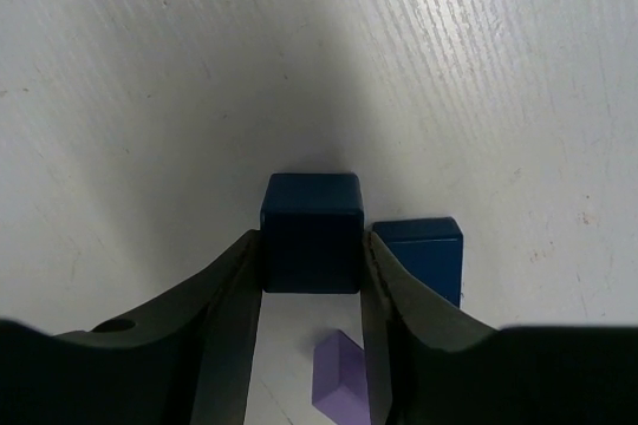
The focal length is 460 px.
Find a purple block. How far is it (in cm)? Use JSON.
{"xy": [338, 393], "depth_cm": 16.0}
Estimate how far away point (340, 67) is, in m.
0.145
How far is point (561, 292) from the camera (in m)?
0.179
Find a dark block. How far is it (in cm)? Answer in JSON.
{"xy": [312, 213], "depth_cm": 13.5}
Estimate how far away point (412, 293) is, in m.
0.095
